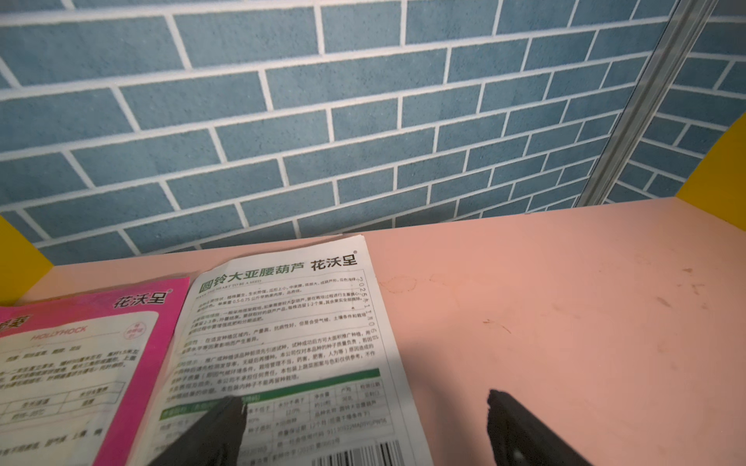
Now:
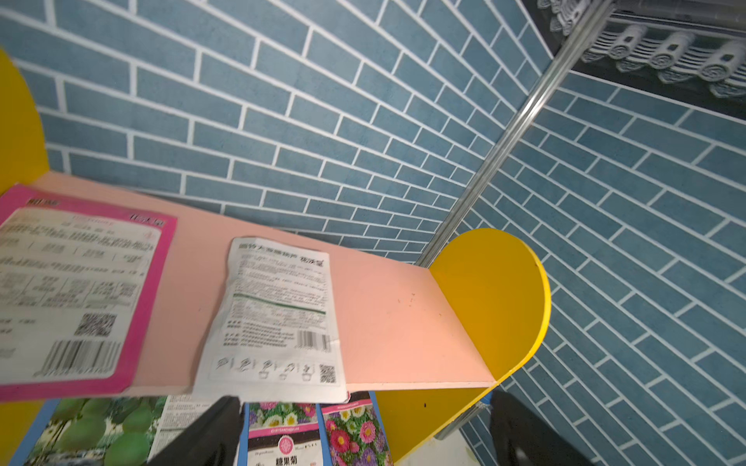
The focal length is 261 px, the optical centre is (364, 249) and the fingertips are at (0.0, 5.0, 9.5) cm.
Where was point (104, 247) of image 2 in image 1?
[55, 385]
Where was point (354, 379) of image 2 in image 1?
out of view
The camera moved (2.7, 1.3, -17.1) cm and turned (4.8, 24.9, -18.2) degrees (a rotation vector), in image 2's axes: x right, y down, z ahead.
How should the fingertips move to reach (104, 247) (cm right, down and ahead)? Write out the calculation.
Same point in image 1: (55, 385)
Lens distortion: small
Without the rotation = (55, 385) rotated by (-4.8, -24.9, 18.2) degrees = (-810, 343)
Parallax in x = -810 - 104 = -914 px
Pixels from centre = -810 - 364 = -1174 px
Depth = (focal length * move right - pixels from centre * move ahead) / parallax = (261 * 2.7 - (-1174) * (-17.1)) / (-914) = (704.7 - 20075.4) / (-914) = -19370.7 / (-914) = 21.2 cm
Right of the camera = (x - centre x) * depth / focal length = (104 - 364) * 21.2 / 261 = -21.1 cm
Down from the camera = (y - centre y) * depth / focal length = (247 - 249) * 21.2 / 261 = -0.2 cm
Offset = (right, down, depth) - fingertips = (-21.1, -0.2, 21.2) - (0.0, 5.0, 9.5) = (-21.1, -5.2, 11.7) cm
Between the fingers? no
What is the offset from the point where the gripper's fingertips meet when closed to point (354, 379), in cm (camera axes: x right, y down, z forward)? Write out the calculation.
Same point in image 1: out of view, so can't triangulate
Estimated depth ≈ 24.1 cm
Right of the camera ≈ -0.9 cm
Down from the camera ≈ 11.2 cm
Offset = (right, down, depth) - fingertips = (-0.9, 11.2, 24.1) - (0.0, 5.0, 9.5) = (-0.9, 6.2, 14.6) cm
Between the fingers? no
